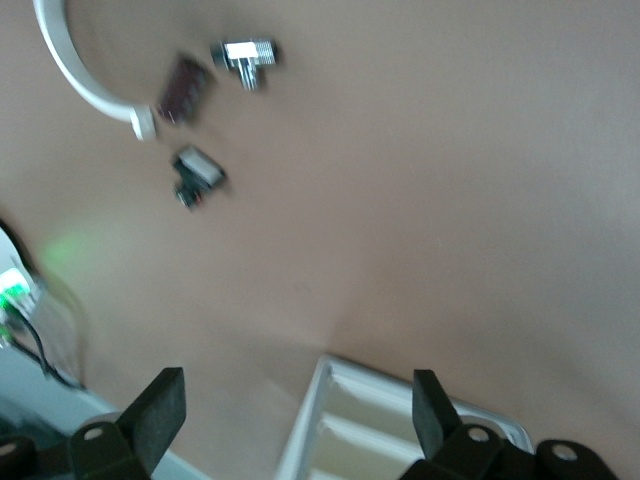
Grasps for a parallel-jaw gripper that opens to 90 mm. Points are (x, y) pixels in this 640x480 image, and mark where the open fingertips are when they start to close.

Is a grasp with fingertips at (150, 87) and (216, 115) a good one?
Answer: Yes

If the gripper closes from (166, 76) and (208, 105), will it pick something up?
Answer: Yes

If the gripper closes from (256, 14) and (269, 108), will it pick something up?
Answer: Yes

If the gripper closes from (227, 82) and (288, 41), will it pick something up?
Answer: Yes

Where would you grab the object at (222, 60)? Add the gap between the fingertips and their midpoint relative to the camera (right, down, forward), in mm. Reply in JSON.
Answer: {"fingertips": [[245, 28], [256, 98]], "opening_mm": 60, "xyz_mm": [-68, -168, 361]}

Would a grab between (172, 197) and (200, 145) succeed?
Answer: Yes

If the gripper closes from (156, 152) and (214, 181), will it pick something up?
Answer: No

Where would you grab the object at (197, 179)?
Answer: [[181, 207], [211, 151]]

